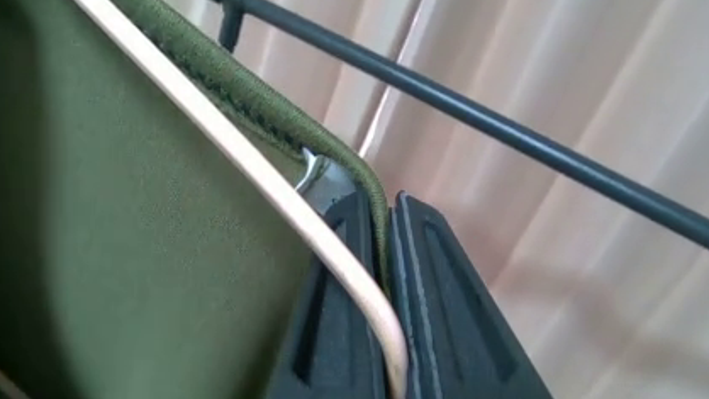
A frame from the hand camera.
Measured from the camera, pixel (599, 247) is 72 centimetres away.
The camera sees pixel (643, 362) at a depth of 74 centimetres.
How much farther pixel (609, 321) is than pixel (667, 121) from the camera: 10 centimetres.
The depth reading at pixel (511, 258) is 78 centimetres.
